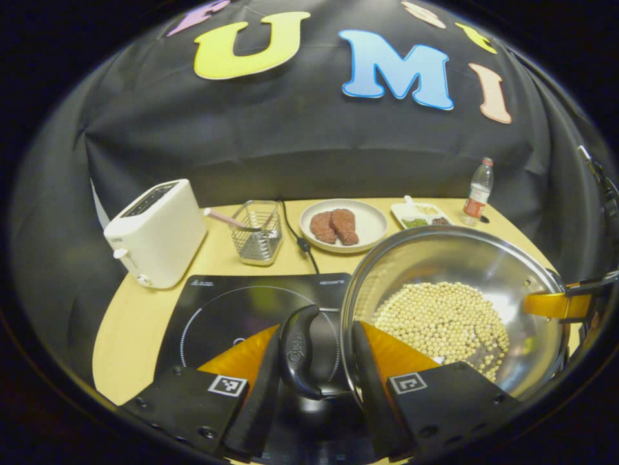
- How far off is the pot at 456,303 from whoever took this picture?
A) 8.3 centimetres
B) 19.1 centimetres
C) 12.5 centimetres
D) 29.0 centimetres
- B
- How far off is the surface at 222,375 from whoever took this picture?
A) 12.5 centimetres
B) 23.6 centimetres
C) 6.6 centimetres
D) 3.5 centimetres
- C
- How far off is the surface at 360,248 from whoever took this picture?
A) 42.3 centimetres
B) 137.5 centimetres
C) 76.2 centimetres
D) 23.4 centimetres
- A
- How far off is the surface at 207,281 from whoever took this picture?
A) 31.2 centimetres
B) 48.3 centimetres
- A
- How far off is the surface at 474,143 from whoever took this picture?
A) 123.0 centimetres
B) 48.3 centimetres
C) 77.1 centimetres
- B
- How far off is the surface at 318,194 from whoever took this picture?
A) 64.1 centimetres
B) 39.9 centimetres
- A
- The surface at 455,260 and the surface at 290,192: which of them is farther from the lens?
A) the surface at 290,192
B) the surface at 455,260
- A
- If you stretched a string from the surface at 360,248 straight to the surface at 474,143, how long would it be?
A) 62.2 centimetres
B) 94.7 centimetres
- A
